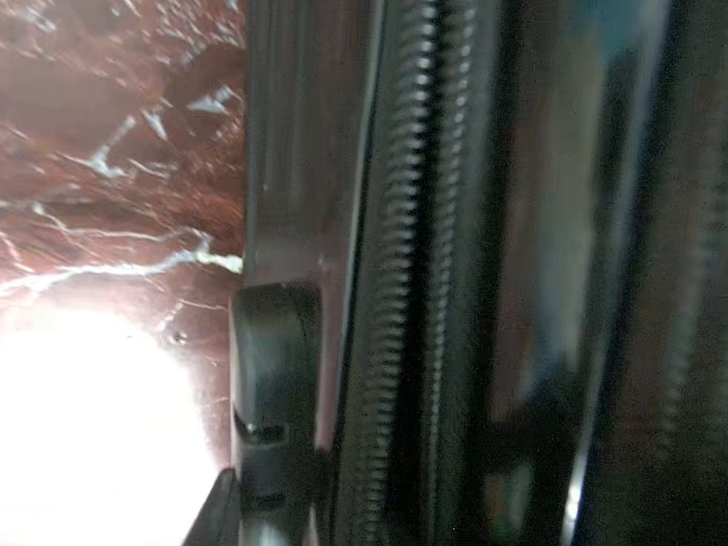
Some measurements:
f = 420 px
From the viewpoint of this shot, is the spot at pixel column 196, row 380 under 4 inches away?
No.

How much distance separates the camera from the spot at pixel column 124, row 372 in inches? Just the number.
5.7

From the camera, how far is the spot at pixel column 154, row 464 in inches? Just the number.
6.3

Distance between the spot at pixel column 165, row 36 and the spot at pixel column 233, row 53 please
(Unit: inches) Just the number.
1.0

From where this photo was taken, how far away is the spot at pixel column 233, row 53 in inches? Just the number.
5.7

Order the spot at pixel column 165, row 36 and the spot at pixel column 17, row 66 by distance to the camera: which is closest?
spot at pixel column 17, row 66

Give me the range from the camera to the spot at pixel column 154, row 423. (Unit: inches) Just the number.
6.2

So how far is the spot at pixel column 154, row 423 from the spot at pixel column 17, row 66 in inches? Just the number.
4.9

